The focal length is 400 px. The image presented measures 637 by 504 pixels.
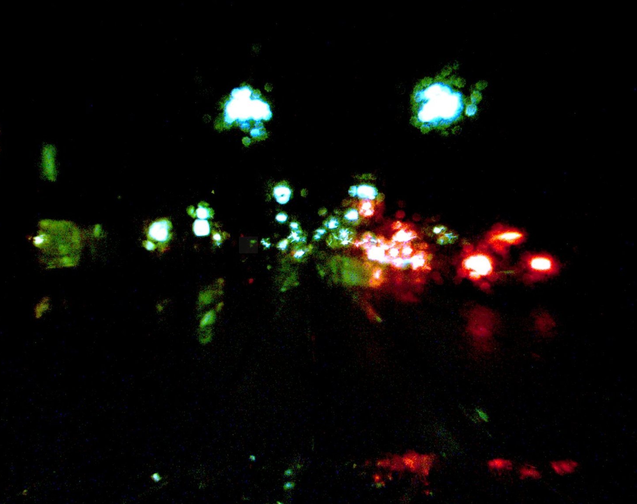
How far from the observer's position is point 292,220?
58715 mm

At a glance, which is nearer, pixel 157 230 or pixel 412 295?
pixel 412 295

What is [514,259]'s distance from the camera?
10671mm

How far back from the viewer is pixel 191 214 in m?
43.2

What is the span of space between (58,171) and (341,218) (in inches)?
1726

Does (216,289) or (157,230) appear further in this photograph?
(157,230)

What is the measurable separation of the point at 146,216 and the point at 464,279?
2581 centimetres

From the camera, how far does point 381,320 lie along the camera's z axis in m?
8.90

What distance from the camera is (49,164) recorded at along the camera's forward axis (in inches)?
838

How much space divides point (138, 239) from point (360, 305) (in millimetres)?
22990

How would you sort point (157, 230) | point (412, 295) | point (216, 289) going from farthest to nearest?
point (157, 230)
point (216, 289)
point (412, 295)

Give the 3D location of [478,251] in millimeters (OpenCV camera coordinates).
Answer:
(4335, -4, 11102)

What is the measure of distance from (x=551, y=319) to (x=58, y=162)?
983 inches

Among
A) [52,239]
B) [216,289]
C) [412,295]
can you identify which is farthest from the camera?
[52,239]

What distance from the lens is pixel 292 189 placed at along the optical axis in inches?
1939

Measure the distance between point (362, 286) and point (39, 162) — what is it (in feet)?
52.7

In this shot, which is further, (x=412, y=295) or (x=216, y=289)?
(x=216, y=289)

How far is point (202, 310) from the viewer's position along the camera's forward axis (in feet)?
38.1

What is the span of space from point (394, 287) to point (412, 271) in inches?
396

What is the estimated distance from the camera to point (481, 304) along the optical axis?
36.4ft

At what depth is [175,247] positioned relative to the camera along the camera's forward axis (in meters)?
38.0

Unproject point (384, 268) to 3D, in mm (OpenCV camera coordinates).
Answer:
(4949, 1210, 30311)

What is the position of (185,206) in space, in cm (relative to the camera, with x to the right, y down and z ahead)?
(-1389, -469, 4106)
